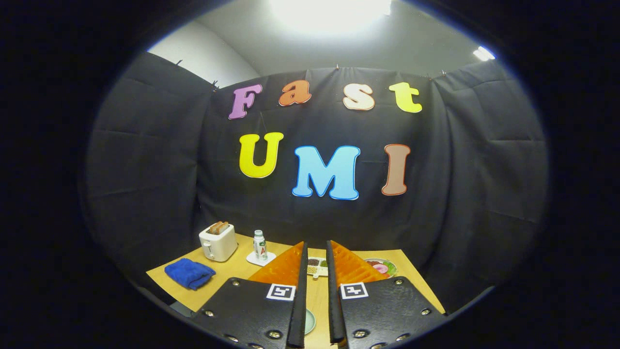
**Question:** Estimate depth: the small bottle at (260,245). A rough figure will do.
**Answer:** 660 mm.

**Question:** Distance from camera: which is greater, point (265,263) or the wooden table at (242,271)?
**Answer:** Point (265,263).

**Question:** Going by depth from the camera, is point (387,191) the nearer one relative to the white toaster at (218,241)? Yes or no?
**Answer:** No.

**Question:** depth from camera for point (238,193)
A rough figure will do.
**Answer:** 964 mm.

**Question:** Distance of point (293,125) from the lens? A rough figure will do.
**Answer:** 858 mm.

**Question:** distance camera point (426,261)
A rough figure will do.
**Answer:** 691 mm.

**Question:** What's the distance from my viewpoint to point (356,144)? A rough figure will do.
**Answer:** 788 mm.

